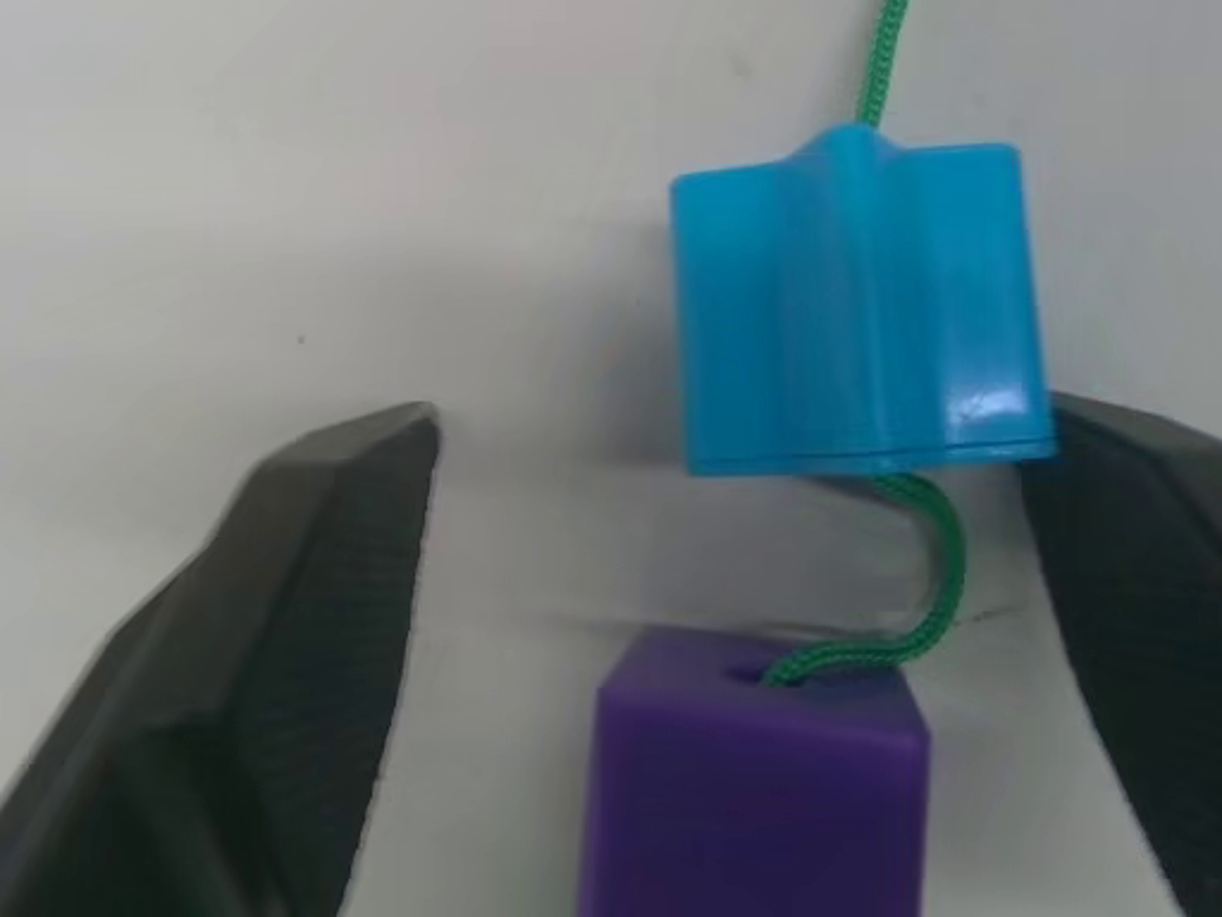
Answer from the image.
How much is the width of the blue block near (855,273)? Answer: Around 2.9 cm across.
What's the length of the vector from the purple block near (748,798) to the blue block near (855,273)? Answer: It's about 4.4 cm.
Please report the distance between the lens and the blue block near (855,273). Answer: Roughly 7.3 cm from the viewpoint.
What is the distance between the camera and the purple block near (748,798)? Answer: That's 7.7 cm.
